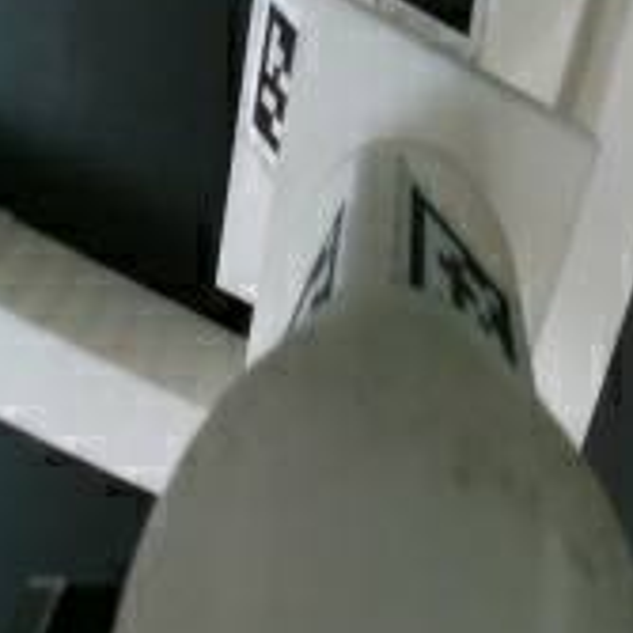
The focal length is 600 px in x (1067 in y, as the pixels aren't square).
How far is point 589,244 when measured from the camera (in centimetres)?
15.2

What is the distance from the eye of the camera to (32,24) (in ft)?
0.577

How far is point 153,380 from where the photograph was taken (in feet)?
0.557

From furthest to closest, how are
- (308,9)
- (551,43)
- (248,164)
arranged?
(248,164)
(551,43)
(308,9)

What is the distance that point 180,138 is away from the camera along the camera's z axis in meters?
0.182

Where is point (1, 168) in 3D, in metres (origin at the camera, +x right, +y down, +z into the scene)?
(-0.097, -0.026, 0.188)

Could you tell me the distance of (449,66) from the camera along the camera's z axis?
0.108 metres

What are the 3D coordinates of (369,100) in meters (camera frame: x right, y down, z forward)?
(0.010, -0.023, 0.111)

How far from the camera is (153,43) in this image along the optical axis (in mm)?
175

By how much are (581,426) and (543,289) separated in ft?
0.198

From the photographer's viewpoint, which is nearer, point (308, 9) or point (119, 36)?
point (308, 9)

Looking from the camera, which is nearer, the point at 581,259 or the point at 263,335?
the point at 263,335

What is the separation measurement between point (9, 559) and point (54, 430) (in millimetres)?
74

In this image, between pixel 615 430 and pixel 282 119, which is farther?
pixel 615 430

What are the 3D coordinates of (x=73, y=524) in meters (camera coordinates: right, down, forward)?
(-0.089, 0.043, 0.222)

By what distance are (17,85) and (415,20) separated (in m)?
0.119

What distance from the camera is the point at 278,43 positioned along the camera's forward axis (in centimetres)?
15.9

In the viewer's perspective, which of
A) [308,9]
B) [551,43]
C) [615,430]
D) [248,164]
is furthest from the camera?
[615,430]

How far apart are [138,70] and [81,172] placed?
0.027m

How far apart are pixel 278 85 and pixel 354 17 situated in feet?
0.180

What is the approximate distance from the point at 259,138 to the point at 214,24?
0.079 ft

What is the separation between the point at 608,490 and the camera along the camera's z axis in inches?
8.06

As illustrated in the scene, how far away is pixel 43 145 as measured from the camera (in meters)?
0.185
